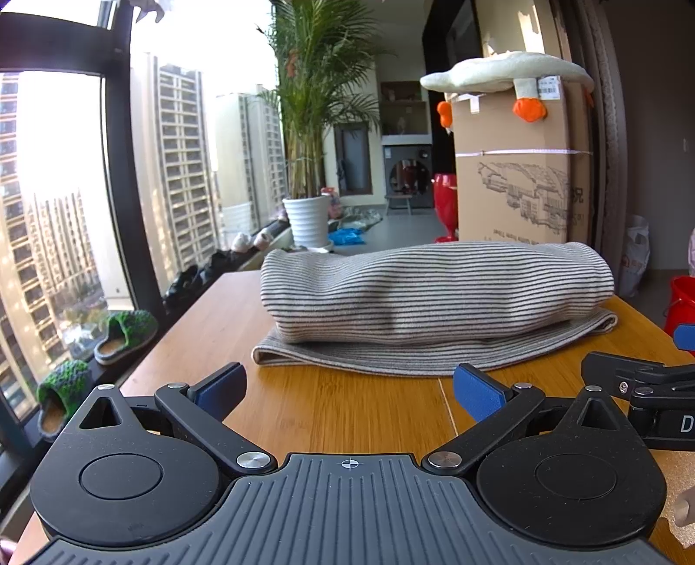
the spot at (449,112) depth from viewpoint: 1046 mm.
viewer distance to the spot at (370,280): 237 mm.
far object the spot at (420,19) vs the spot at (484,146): The spot at (420,19).
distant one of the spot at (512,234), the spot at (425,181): The spot at (425,181).
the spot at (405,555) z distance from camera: 36 mm.
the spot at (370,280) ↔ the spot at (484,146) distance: 894 mm.
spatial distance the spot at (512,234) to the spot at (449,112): 531 mm.
